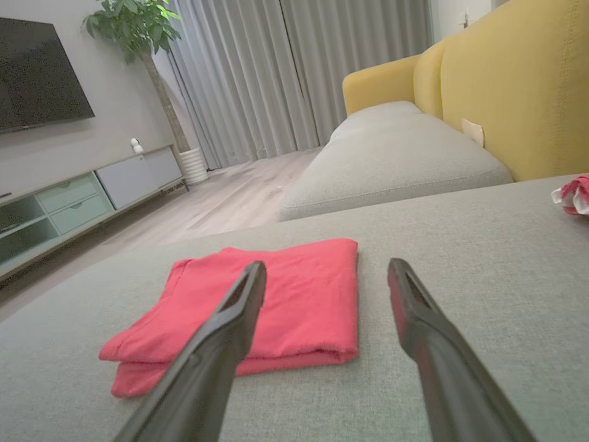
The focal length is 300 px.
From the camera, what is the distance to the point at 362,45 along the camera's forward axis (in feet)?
11.302

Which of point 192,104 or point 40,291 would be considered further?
point 192,104

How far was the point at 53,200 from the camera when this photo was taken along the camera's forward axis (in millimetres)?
2059

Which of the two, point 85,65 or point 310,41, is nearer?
point 85,65

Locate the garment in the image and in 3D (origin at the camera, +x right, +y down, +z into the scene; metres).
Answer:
[273, 312], at (-0.017, 0.075, 0.243)

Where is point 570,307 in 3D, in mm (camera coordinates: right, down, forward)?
(199, 62, 192)

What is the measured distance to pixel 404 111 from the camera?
71.27 inches

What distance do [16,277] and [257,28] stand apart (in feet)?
10.956

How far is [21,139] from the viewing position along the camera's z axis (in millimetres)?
2266

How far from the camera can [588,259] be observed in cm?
22.7

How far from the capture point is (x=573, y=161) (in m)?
0.498

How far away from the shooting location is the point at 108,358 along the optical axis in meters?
0.258

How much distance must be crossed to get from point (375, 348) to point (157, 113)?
4.023 metres

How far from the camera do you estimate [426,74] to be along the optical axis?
168.5 cm

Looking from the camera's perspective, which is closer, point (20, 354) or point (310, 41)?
point (20, 354)

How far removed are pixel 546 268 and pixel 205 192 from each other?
10.054 ft

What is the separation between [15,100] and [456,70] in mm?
2725

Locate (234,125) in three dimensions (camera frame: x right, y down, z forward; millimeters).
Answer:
(-789, -1253, 4182)
